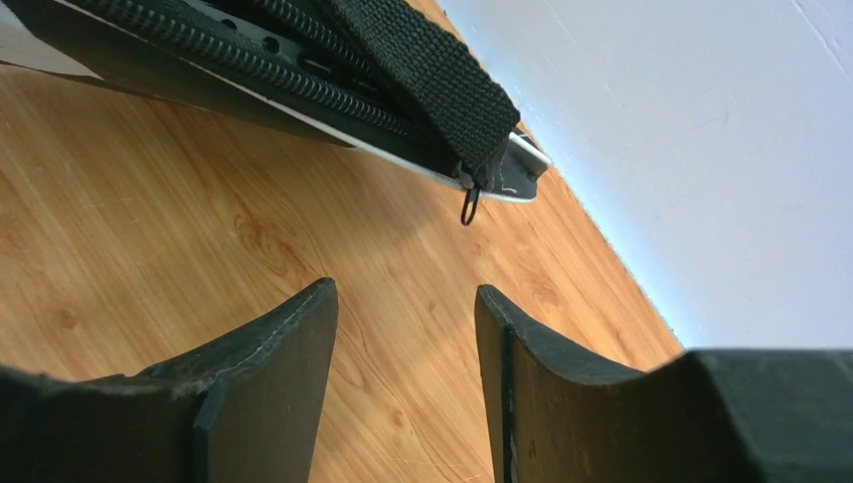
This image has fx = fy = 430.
- Should you shift left or right to be lined up with the bag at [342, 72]?
= left
- lateral offset of the black webbing strap from the gripper fingers, in centimetres? Just the number. Use signs: + is right.
= 0.7
- How far forward, along the gripper's axis, is the black webbing strap from the tips of the jaws, in centimetres? Just the number.
= 3.3
- how far away is the bag from the camera in this shot
Report lengths in centimetres. Just the number.
= 12.0
